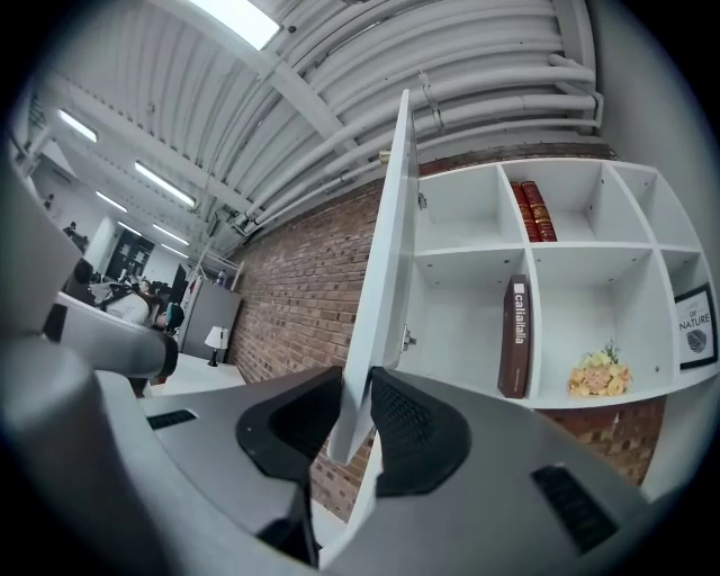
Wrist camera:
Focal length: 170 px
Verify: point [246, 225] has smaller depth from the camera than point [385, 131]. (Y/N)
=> N
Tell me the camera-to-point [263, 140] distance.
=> 1.30 meters
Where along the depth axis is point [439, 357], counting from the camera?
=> 0.49 meters
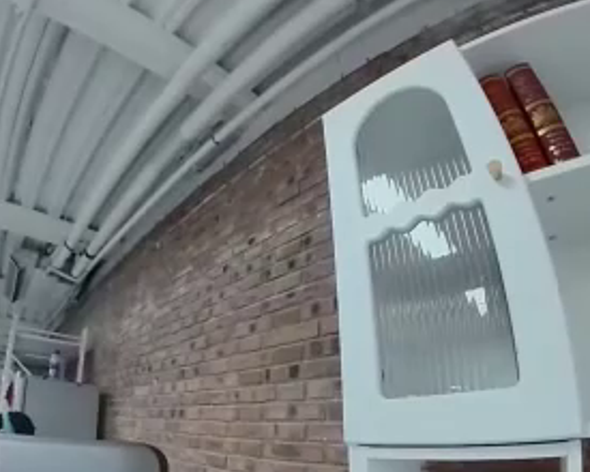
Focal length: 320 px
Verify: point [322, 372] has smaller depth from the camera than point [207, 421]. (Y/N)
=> Y
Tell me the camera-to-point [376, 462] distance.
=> 0.38 meters
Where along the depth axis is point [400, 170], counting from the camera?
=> 0.53 meters
